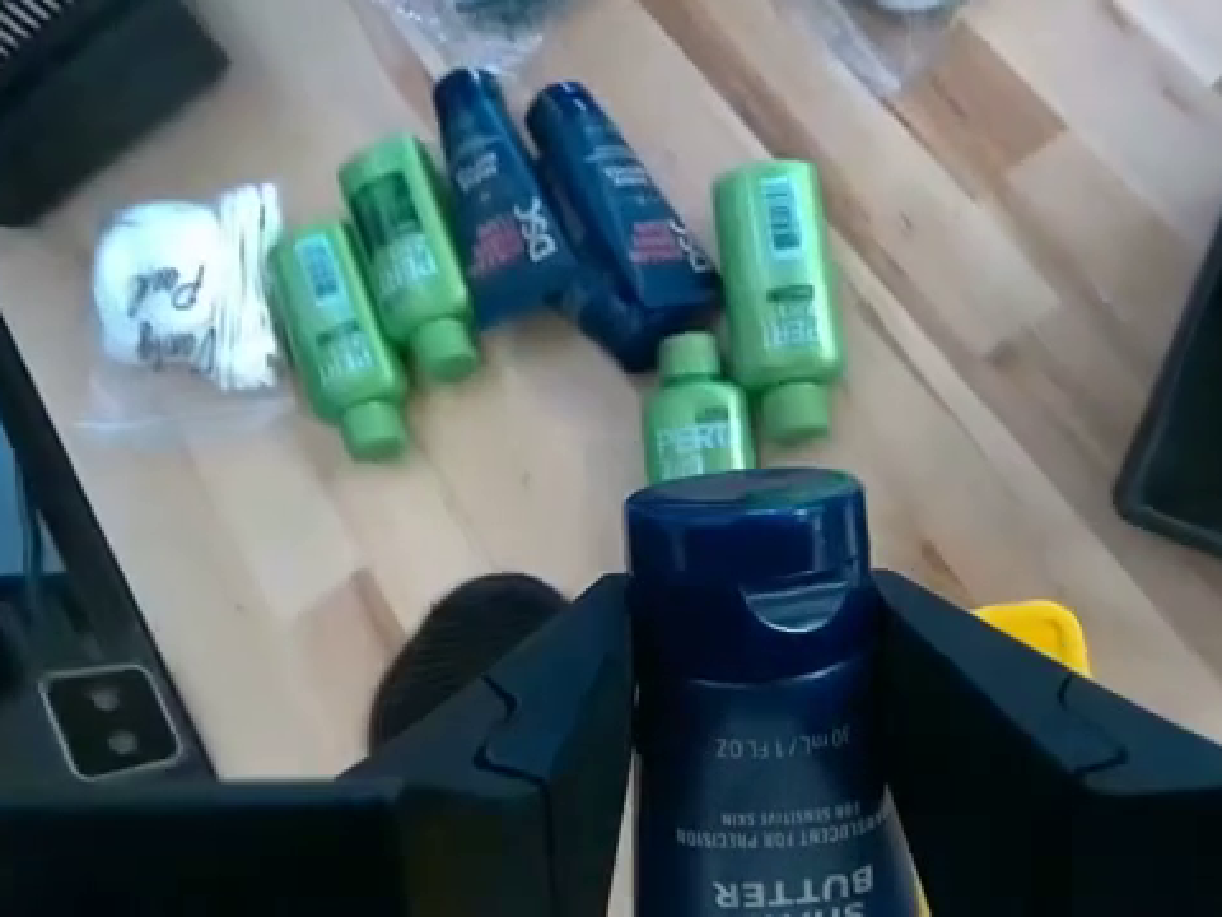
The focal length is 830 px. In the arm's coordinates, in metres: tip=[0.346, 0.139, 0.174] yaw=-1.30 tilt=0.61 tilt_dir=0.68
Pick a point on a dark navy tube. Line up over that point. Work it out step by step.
Dark navy tube: pixel (770, 839)
Going straight down, the gripper lands at: (761, 599)
Gap right in the image ~ 0.003 m
Gap up in the image ~ -0.025 m
Image right, in the arm's axes = (cos(yaw), sin(yaw)) = (cos(-1.30), sin(-1.30)) = (0.267, -0.964)
Image up, in the arm's axes = (-sin(yaw), cos(yaw)) = (0.964, 0.267)
Move = gap right * image right + gap up * image up = 0.003 * (0.267, -0.964) + (-0.025) * (0.964, 0.267) = (-0.023, -0.010) m
Goal = tip + move = (0.346, 0.139) + (-0.023, -0.010) = (0.323, 0.129) m
Distance to move = sqrt((-0.023)**2 + (-0.010)**2) = 0.025 m
Already lined up (within 0.02 m)? 0.025 >= 0.02, so no
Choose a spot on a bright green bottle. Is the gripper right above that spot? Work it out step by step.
Bright green bottle: pixel (696, 416)
Going straight down, the gripper lands at: (761, 599)
Gap right in the image ~ -0.049 m
Gap up in the image ~ 0.063 m
Image right, in the arm's axes = (cos(yaw), sin(yaw)) = (cos(-1.30), sin(-1.30)) = (0.267, -0.964)
Image up, in the arm's axes = (-sin(yaw), cos(yaw)) = (0.964, 0.267)
Move = gap right * image right + gap up * image up = -0.049 * (0.267, -0.964) + 0.063 * (0.964, 0.267) = (0.048, 0.064) m
Goal = tip + move = (0.346, 0.139) + (0.048, 0.064) = (0.394, 0.203) m
Distance to move = sqrt(0.048**2 + 0.064**2) = 0.080 m
Lined up (within 0.02 m)? 0.080 >= 0.02, so no
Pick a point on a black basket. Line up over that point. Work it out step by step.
Black basket: pixel (95, 77)
Going straight down, the gripper lands at: (761, 599)
Gap right in the image ~ -0.297 m
Gap up in the image ~ 0.215 m
Image right, in the arm's axes = (cos(yaw), sin(yaw)) = (cos(-1.30), sin(-1.30)) = (0.267, -0.964)
Image up, in the arm's axes = (-sin(yaw), cos(yaw)) = (0.964, 0.267)
Move = gap right * image right + gap up * image up = -0.297 * (0.267, -0.964) + 0.215 * (0.964, 0.267) = (0.128, 0.344) m
Goal = tip + move = (0.346, 0.139) + (0.128, 0.344) = (0.474, 0.483) m
Distance to move = sqrt(0.128**2 + 0.344**2) = 0.367 m
Already lined up (within 0.02 m)? 0.367 >= 0.02, so no
